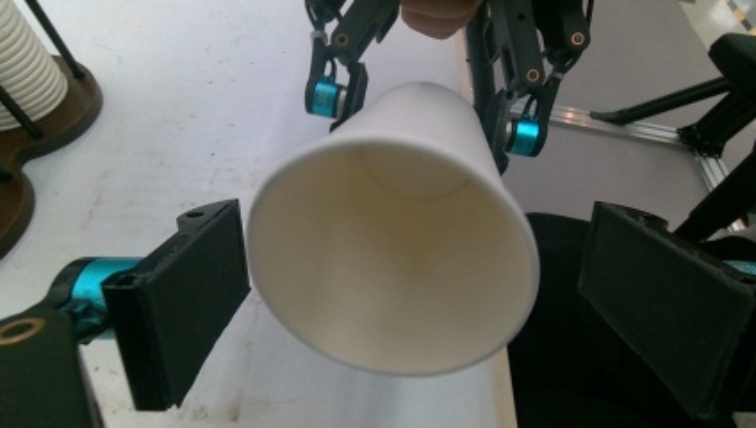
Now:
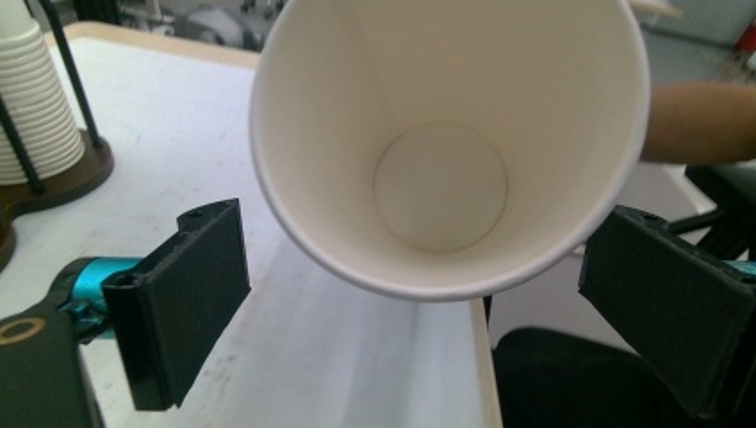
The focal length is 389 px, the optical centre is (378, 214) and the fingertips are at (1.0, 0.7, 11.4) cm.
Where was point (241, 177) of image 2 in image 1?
[236, 95]
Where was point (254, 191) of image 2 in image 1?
[252, 112]
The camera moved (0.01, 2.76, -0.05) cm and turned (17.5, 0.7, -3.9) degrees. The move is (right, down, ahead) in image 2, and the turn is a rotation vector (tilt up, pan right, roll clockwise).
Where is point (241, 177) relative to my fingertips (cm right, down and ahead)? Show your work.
In image 1: (236, 95)
Lens distortion: small
Without the rotation = (236, 95) rotated by (-17.5, -0.7, 3.9) degrees = (242, 208)
Shift in y = 208 - 177 = 31 px
Pixels from centre = 208 - 214 = -6 px
Depth = (focal length * move down - pixels from centre * move ahead) / shift = (389 * 2.76 - (-6) * (-0.05)) / 31 = (1073.64 - 0.3) / 31 = 1073.34 / 31 = 34.6 cm
Right of the camera = (x - centre x) * depth / focal length = (241 - 378) * 34.6 / 389 = -12.2 cm
Down from the camera = (y - centre y) * depth / focal length = (177 - 214) * 34.6 / 389 = -3.3 cm
Offset = (right, down, depth) - fingertips = (-12.2, -3.3, 34.6) - (1.0, 0.7, 11.4) = (-13.2, -4.0, 23.2) cm
Would closing now pinch that exact spot? no
